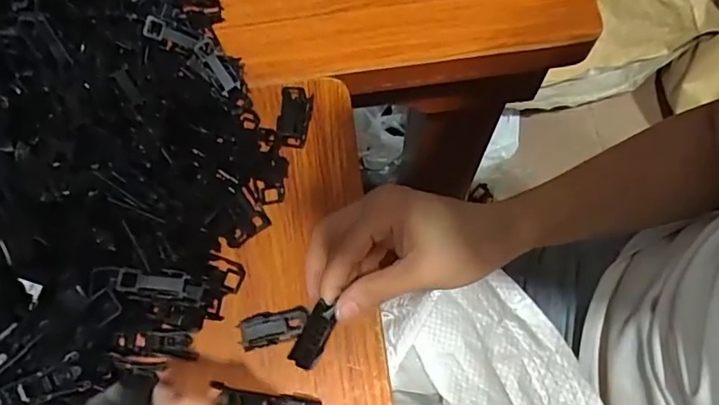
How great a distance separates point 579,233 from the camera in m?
0.358

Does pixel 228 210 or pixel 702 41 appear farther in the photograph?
pixel 702 41

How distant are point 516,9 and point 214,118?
24.6 centimetres

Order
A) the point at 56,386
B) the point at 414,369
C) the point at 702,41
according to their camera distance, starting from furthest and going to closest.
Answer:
1. the point at 702,41
2. the point at 414,369
3. the point at 56,386

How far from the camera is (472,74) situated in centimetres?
44.7

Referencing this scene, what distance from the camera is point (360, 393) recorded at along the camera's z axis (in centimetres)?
33.7

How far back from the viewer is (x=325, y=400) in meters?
0.338

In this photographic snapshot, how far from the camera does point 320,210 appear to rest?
376mm

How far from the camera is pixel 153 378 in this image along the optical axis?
34.0 cm

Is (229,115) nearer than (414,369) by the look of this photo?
Yes

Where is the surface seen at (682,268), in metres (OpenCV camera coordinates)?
(0.203, 0.042, 0.350)

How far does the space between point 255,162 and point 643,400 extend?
290mm

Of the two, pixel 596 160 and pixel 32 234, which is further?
pixel 596 160

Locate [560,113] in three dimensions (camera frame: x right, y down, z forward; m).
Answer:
(0.382, -0.169, 1.063)

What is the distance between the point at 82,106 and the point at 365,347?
23.0 cm

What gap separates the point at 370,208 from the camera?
0.319m

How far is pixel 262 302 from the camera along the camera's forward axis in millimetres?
360

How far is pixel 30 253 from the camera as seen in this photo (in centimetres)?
31.8

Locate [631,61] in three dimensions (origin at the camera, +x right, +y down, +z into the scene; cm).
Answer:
(50.0, -26.0, 103.5)

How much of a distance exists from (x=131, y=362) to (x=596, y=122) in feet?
3.250

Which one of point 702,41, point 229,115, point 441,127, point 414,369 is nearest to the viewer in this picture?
point 229,115

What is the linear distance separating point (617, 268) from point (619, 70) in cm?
75.2

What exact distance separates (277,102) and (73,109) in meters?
0.135
